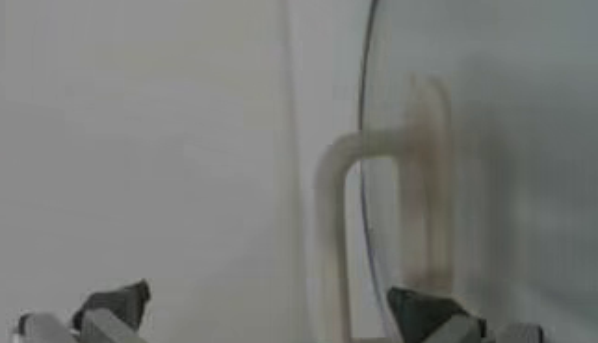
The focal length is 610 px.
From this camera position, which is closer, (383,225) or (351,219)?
(383,225)

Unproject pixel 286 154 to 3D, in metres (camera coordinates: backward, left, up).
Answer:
(-0.552, 0.012, 0.015)

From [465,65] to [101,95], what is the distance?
0.360 metres

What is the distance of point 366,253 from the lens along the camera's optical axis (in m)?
0.380

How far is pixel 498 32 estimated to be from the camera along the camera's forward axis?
0.693 feet

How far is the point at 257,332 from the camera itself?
59.3cm

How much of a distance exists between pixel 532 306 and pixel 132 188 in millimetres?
392

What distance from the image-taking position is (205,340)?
58.4cm

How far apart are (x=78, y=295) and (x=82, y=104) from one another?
0.177 meters

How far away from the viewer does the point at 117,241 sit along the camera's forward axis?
54.5cm

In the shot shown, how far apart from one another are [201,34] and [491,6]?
34.0cm

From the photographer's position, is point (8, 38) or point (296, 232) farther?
point (296, 232)

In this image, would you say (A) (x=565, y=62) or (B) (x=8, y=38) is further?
(B) (x=8, y=38)

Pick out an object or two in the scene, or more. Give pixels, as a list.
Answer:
- handle (389, 230)

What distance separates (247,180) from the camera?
0.553 m

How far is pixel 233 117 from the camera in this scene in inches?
21.09

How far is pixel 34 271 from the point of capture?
21.10 inches

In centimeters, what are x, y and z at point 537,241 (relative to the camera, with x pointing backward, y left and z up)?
(-20.9, -7.8, -2.3)
